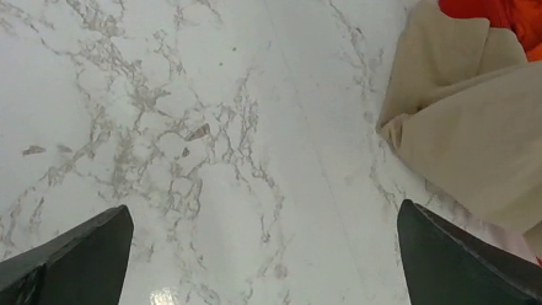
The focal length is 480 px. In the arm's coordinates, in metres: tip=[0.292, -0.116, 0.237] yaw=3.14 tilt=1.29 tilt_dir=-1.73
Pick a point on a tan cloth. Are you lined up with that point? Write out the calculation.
Tan cloth: at (524, 142)
Where the gripper would land, going straight down: (113, 286)
Error right in the image ≈ 0.289 m
Error up in the image ≈ 0.114 m
Image right, in the arm's axes = (cos(yaw), sin(yaw)) = (cos(3.14), sin(3.14)) = (-1.000, 0.002)
Image up, in the arm's axes = (-sin(yaw), cos(yaw)) = (-0.002, -1.000)
Move = error right × image right + error up × image up = 0.289 × (-1.000, 0.002) + 0.114 × (-0.002, -1.000) = (-0.289, -0.113) m
Goal = tip + move = (0.292, -0.116) + (-0.289, -0.113) = (0.003, -0.229) m
Distance to move = √((-0.289)² + (-0.113)²) = 0.310 m
Lined up (within 0.02 m)? 0.310 ≥ 0.02, so no
